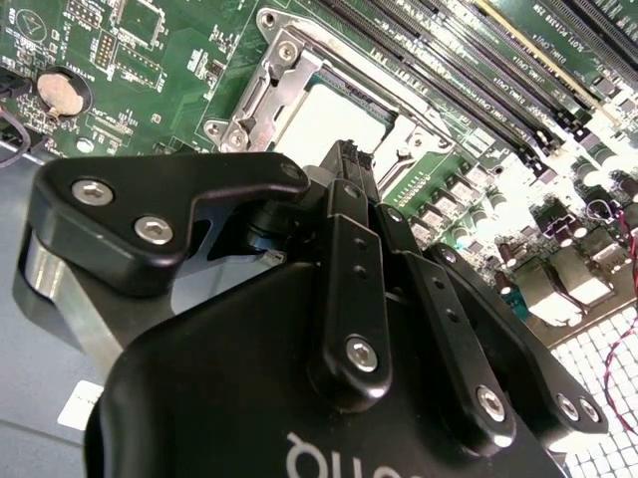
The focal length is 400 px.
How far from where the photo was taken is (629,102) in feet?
0.554

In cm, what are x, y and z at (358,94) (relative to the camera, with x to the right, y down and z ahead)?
(1.8, -6.3, 17.3)

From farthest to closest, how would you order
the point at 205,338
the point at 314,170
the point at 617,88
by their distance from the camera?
1. the point at 617,88
2. the point at 314,170
3. the point at 205,338

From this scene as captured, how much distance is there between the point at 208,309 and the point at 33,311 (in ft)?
0.142

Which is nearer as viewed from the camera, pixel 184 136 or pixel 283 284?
pixel 283 284

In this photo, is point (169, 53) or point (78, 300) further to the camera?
point (169, 53)

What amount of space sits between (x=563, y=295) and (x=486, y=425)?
170 millimetres

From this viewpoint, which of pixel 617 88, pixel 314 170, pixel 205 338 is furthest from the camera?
pixel 617 88

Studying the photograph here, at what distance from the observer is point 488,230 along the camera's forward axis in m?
0.217

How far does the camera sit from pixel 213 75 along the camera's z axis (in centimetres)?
17.6

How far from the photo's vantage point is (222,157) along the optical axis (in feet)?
0.346

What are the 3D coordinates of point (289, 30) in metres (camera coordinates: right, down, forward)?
(-0.011, -0.084, 0.158)

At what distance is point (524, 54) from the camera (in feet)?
0.522

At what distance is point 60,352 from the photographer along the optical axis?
0.153 meters

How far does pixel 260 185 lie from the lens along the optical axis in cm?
10.5

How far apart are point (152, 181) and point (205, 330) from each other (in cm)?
3.7

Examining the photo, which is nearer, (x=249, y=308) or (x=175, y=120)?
(x=249, y=308)

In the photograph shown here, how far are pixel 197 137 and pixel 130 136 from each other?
0.116 ft

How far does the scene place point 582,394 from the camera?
97 mm

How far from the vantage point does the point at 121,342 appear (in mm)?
67

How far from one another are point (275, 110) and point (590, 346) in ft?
0.648

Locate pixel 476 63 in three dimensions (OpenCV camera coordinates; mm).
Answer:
(66, -73, 163)
